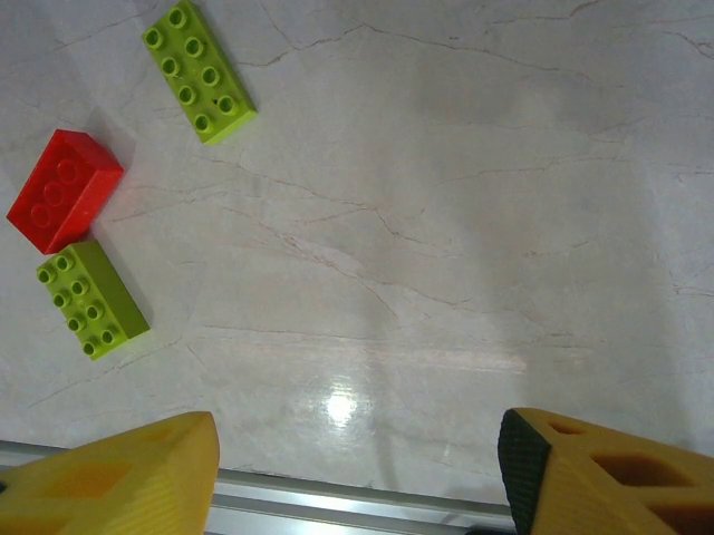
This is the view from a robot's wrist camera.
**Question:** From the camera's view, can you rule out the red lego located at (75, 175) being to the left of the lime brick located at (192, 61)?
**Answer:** no

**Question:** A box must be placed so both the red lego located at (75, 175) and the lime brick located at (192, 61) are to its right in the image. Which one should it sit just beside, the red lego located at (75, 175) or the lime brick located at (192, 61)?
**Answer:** the red lego

